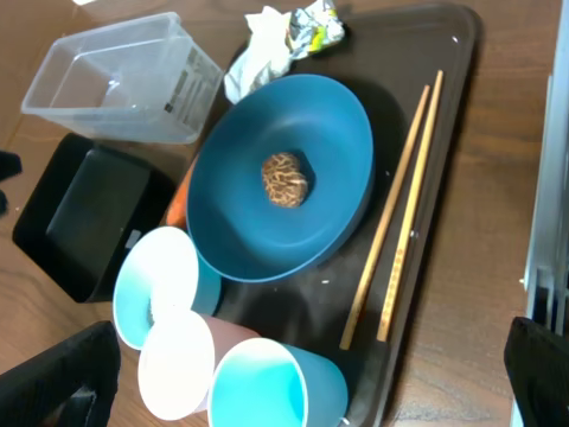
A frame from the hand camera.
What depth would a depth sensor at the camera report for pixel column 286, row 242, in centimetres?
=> Estimated at 37.1 centimetres.
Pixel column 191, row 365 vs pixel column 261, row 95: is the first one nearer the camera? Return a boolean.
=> true
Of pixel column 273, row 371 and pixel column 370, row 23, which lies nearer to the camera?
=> Pixel column 273, row 371 is closest.
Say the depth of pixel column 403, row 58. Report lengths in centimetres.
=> It's roughly 36.7 centimetres from the lens.
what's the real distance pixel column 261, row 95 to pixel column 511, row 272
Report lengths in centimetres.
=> That's roughly 28.1 centimetres.
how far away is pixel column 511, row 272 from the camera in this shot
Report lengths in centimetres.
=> 26.0 centimetres, roughly.
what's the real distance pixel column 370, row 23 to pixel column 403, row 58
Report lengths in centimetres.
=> Best guess: 6.8 centimetres.
